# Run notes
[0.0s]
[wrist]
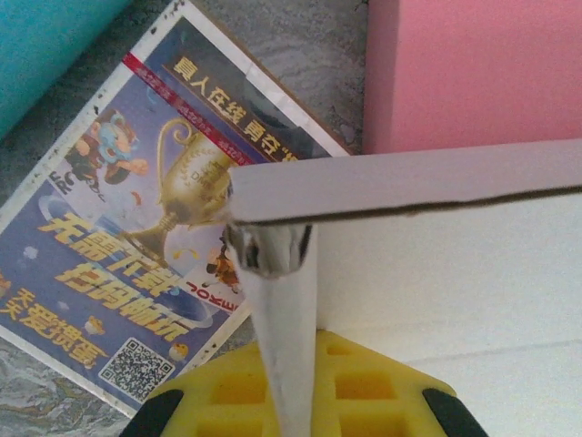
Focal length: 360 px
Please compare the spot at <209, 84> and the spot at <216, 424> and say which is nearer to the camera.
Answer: The spot at <216, 424>
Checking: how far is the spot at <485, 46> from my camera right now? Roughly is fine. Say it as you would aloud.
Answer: Eight centimetres
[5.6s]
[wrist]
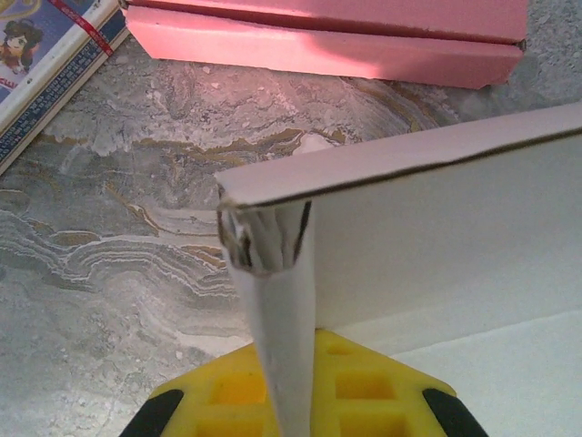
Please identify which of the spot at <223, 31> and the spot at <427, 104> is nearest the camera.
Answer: The spot at <223, 31>
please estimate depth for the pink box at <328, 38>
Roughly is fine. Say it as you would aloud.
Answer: Eleven centimetres
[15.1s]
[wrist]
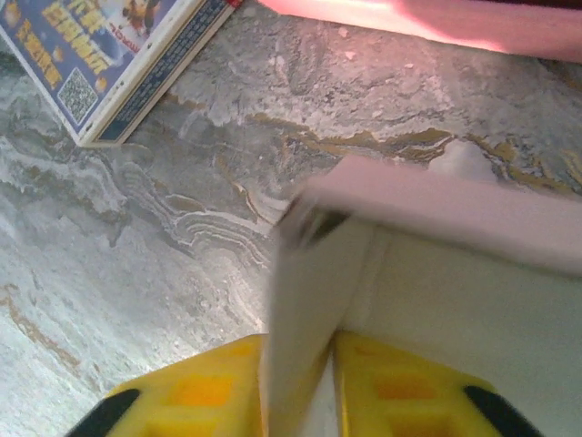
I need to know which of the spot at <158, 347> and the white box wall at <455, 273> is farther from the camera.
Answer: The spot at <158, 347>
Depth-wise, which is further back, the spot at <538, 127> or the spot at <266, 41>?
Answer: The spot at <266, 41>
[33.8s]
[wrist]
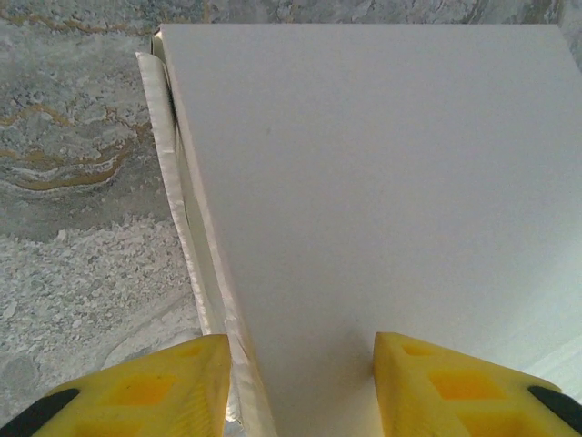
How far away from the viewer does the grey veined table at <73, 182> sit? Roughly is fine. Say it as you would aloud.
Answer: Twelve centimetres
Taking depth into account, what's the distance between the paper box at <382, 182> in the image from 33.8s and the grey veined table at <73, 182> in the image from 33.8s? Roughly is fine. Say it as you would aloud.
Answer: Ten centimetres
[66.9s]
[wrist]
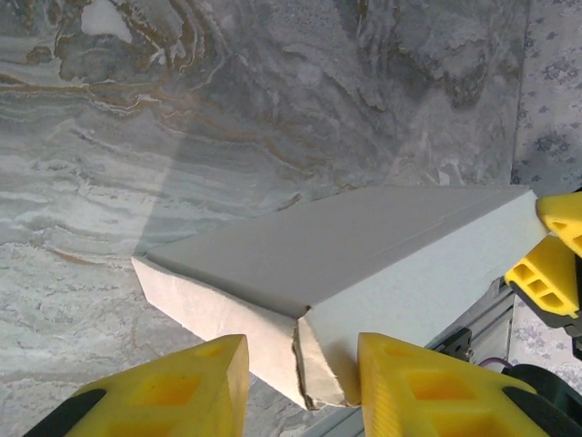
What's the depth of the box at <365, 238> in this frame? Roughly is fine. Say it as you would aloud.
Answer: Fifteen centimetres
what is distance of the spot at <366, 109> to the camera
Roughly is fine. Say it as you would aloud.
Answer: Thirty centimetres
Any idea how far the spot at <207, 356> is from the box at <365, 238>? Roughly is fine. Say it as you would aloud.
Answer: Nine centimetres
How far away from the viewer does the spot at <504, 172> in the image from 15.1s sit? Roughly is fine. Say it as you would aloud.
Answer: Ten centimetres
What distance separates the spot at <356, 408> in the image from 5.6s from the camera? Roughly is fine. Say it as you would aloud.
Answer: Six centimetres
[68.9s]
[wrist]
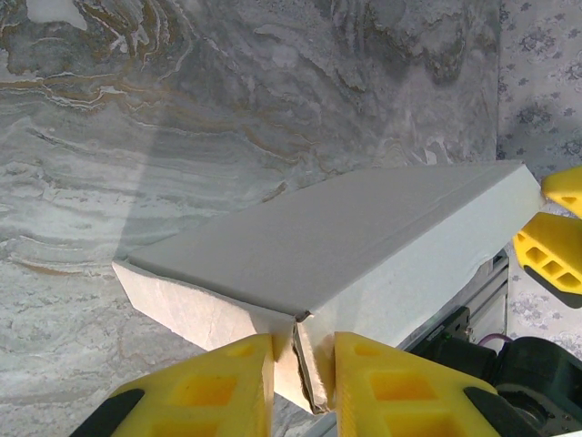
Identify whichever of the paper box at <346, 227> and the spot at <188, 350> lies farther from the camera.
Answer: The spot at <188, 350>
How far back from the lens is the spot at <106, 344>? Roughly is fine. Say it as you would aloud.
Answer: Eighteen centimetres
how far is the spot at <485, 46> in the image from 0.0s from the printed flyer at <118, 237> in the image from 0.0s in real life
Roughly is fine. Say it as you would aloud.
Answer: Nine centimetres
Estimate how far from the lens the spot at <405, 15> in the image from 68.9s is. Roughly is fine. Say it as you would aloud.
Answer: Thirty-four centimetres
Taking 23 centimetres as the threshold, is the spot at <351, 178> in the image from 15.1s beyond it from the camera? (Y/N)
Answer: N
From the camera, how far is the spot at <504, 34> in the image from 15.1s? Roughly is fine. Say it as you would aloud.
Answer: Eight centimetres
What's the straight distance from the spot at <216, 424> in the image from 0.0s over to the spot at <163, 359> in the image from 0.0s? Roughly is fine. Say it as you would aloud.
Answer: Four centimetres
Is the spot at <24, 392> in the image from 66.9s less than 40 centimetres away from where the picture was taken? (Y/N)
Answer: Y
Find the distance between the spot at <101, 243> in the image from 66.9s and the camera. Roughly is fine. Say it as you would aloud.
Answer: Eighteen centimetres
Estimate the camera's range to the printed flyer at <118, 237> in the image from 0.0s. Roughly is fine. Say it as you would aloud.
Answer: Eight centimetres
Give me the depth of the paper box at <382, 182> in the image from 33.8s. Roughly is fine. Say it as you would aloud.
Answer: Eleven centimetres
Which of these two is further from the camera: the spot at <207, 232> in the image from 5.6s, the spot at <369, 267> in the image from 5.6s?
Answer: The spot at <207, 232> in the image from 5.6s
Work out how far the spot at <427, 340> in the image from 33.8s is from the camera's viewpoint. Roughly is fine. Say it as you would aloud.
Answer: Ten centimetres
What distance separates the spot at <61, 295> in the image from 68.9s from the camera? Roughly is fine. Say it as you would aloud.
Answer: Sixteen centimetres
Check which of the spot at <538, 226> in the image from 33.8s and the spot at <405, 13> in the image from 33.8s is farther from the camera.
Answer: The spot at <405, 13> in the image from 33.8s
